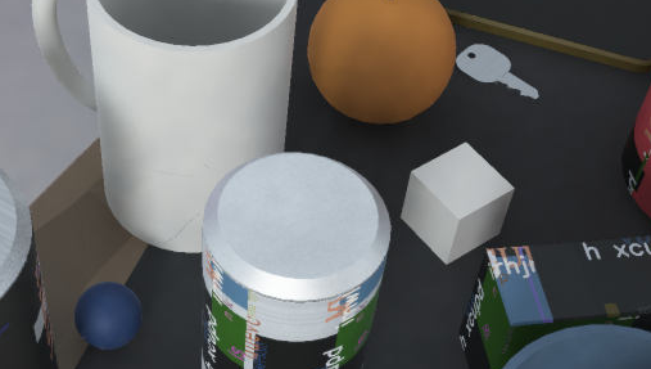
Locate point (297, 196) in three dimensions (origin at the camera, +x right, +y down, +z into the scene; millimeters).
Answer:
(-8, 3, 323)

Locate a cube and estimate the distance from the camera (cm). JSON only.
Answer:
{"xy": [456, 202], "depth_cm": 46.3}

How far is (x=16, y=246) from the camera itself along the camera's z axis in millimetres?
333

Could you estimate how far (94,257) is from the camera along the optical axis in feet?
1.532

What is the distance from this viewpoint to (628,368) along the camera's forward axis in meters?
0.355

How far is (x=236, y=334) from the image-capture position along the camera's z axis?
326 millimetres

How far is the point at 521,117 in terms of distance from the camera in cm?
54.0

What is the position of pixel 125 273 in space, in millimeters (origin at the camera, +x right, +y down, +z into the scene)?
(-82, 36, 463)

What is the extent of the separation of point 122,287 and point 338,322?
138mm

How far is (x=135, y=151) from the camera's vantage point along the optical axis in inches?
17.04

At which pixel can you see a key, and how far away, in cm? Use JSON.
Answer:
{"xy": [491, 70], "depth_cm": 55.5}

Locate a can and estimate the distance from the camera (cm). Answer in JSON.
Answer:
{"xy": [286, 319], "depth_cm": 31.2}

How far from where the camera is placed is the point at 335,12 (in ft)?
1.627

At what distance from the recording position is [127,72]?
403 mm

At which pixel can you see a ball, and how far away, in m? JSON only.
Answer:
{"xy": [108, 315], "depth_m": 0.421}
